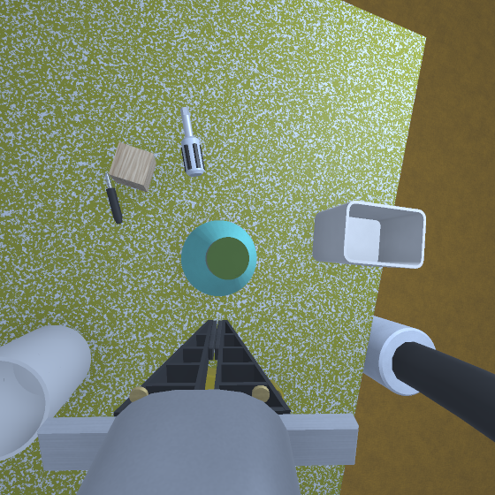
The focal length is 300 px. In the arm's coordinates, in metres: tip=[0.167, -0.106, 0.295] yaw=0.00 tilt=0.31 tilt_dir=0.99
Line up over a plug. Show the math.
Plug: at (113, 201)
Where the gripper would land: (198, 287)
Offset right in the picture ≈ -0.096 m
Offset up in the picture ≈ 0.098 m
Picture right, in the arm's axes = (cos(yaw), sin(yaw)) = (cos(0.00), sin(0.00)) = (1.000, 0.000)
Picture up, in the arm's axes = (-sin(yaw), cos(yaw)) = (0.000, 1.000)
Move = offset right × picture right + offset up × picture up = -0.096 × (1.000, 0.000) + 0.098 × (0.000, 1.000) = (-0.096, 0.098) m
Goal = tip + move = (0.167, -0.106) + (-0.096, 0.098) = (0.071, -0.008) m
Distance to move = √((-0.096)² + 0.098²) = 0.137 m
Lined up already (within 0.02 m)? 0.137 ≥ 0.02, so no
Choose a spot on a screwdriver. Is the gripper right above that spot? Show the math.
Screwdriver: at (191, 148)
Where the gripper would land: (198, 287)
Offset right in the picture ≈ -0.011 m
Offset up in the picture ≈ 0.162 m
Picture right, in the arm's axes = (cos(yaw), sin(yaw)) = (cos(0.00), sin(0.00)) = (1.000, 0.000)
Picture up, in the arm's axes = (-sin(yaw), cos(yaw)) = (0.000, 1.000)
Move = offset right × picture right + offset up × picture up = -0.011 × (1.000, 0.000) + 0.162 × (0.000, 1.000) = (-0.011, 0.162) m
Goal = tip + move = (0.167, -0.106) + (-0.011, 0.162) = (0.156, 0.056) m
Distance to move = √((-0.011)² + 0.162²) = 0.162 m
Lined up (within 0.02 m)? 0.162 ≥ 0.02, so no
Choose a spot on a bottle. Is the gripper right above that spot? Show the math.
Bottle: at (219, 258)
Where the gripper would land: (198, 287)
Offset right in the picture ≈ 0.006 m
Offset up in the picture ≈ 0.036 m
Picture right, in the arm's axes = (cos(yaw), sin(yaw)) = (cos(0.00), sin(0.00)) = (1.000, 0.000)
Picture up, in the arm's axes = (-sin(yaw), cos(yaw)) = (0.000, 1.000)
Move = offset right × picture right + offset up × picture up = 0.006 × (1.000, 0.000) + 0.036 × (0.000, 1.000) = (0.006, 0.036) m
Goal = tip + move = (0.167, -0.106) + (0.006, 0.036) = (0.173, -0.070) m
Distance to move = √(0.006² + 0.036²) = 0.036 m
Lined up (within 0.02 m)? 0.036 ≥ 0.02, so no
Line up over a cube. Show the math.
Cube: at (133, 167)
Where the gripper would land: (198, 287)
Offset right in the picture ≈ -0.072 m
Offset up in the picture ≈ 0.131 m
Picture right, in the arm's axes = (cos(yaw), sin(yaw)) = (cos(0.00), sin(0.00)) = (1.000, 0.000)
Picture up, in the arm's axes = (-sin(yaw), cos(yaw)) = (0.000, 1.000)
Move = offset right × picture right + offset up × picture up = -0.072 × (1.000, 0.000) + 0.131 × (0.000, 1.000) = (-0.072, 0.131) m
Goal = tip + move = (0.167, -0.106) + (-0.072, 0.131) = (0.095, 0.025) m
Distance to move = √((-0.072)² + 0.131²) = 0.149 m
Lined up already (within 0.02 m)? 0.149 ≥ 0.02, so no
